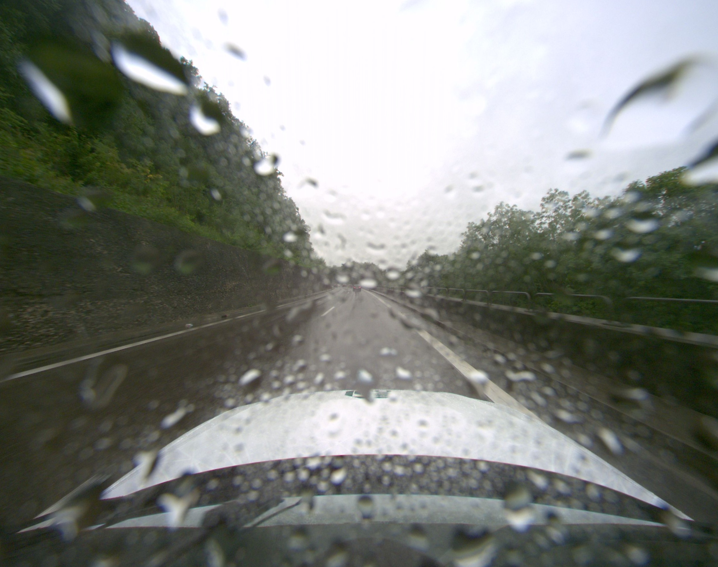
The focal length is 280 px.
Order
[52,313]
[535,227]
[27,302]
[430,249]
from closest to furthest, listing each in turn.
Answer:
1. [27,302]
2. [52,313]
3. [535,227]
4. [430,249]

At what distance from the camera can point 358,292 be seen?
200 ft

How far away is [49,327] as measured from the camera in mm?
7083

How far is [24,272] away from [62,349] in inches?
78.8

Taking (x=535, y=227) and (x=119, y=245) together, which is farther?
(x=535, y=227)

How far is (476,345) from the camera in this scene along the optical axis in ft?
21.4

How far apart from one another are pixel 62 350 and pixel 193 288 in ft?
22.3

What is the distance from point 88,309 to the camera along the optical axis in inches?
318

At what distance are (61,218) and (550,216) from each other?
1174 inches

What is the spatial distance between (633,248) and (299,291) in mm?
29984

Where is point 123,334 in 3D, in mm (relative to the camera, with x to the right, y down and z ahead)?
(-6931, 1492, 8468)

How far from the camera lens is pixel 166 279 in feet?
38.5

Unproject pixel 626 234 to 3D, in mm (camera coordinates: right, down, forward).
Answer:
(14571, -2637, 15088)

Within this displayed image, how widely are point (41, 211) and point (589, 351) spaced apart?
12626 mm

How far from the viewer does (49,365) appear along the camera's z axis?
5.68m

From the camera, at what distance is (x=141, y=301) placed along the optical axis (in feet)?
33.0

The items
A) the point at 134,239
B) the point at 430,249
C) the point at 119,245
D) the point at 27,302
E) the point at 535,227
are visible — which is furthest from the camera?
the point at 430,249

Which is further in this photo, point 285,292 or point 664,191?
point 285,292

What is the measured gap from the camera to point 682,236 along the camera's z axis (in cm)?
1196

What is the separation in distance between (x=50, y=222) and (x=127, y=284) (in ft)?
8.30

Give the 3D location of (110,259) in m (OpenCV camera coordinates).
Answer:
(-8.02, -0.75, 9.28)

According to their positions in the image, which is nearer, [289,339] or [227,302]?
[289,339]

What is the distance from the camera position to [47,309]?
23.5 ft
